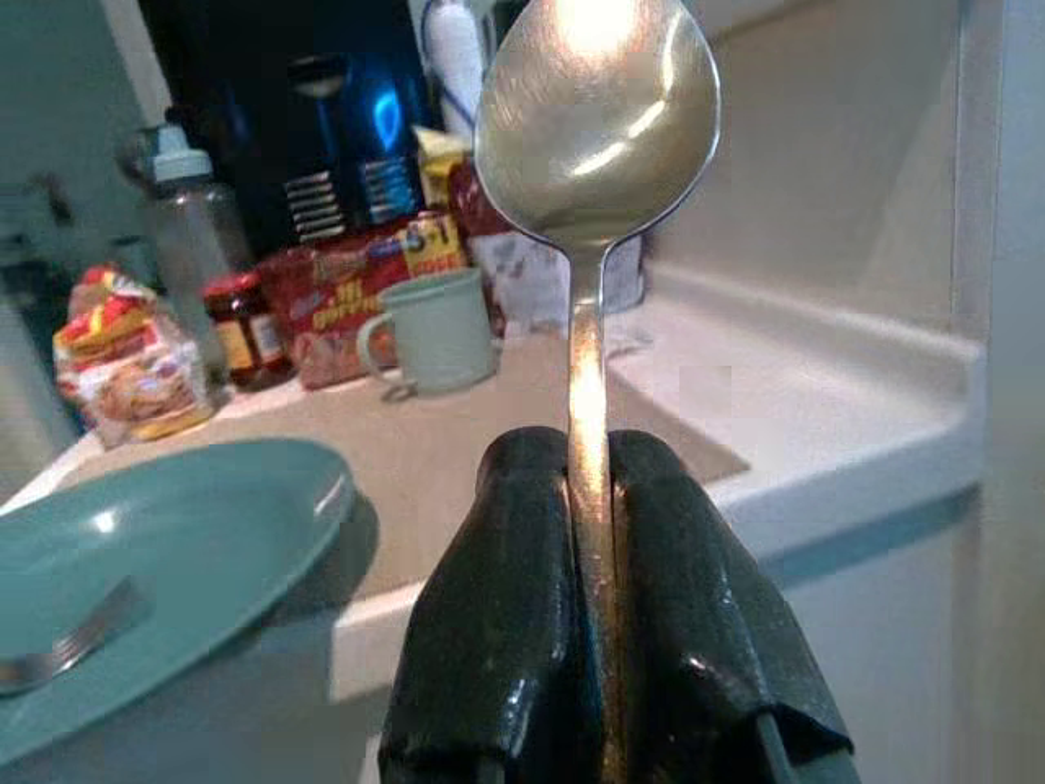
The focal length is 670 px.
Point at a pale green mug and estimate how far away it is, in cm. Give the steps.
Position in the image: (433, 334)
Edges: (357, 350), (489, 324)
Apparent size = sqrt((489 - 357)^2 + (350 - 324)^2) = 135 px
Physical size: about 9.8 cm
Distance = focal length * physical size / apparent size = 670 * 9.8 / 135 = 48.6 cm
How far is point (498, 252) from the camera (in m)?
0.564
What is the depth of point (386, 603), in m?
0.268
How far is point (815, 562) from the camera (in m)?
0.309
